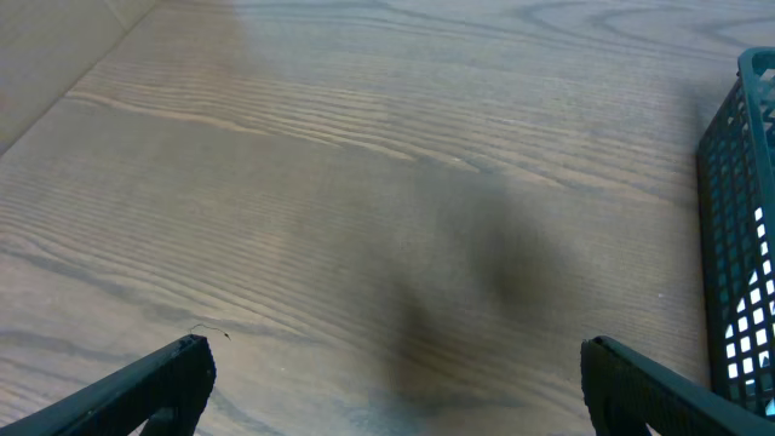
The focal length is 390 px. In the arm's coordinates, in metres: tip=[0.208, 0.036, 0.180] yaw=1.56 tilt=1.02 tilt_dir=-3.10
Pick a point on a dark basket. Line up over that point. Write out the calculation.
Dark basket: at (735, 153)
Where the gripper would land: (413, 425)
Error right in the image ≈ 0.236 m
Error up in the image ≈ 0.170 m
Image right, in the arm's axes = (cos(yaw), sin(yaw)) = (cos(1.56), sin(1.56)) = (0.011, 1.000)
Image up, in the arm's axes = (-sin(yaw), cos(yaw)) = (-1.000, 0.011)
Move = error right × image right + error up × image up = 0.236 × (0.011, 1.000) + 0.170 × (-1.000, 0.011) = (-0.167, 0.238) m
Goal = tip + move = (0.208, 0.036) + (-0.167, 0.238) = (0.041, 0.274) m
Length of the move = √((-0.167)² + 0.238²) = 0.291 m
Lined up before moving (within 0.02 m)? 0.291 ≥ 0.02, so no
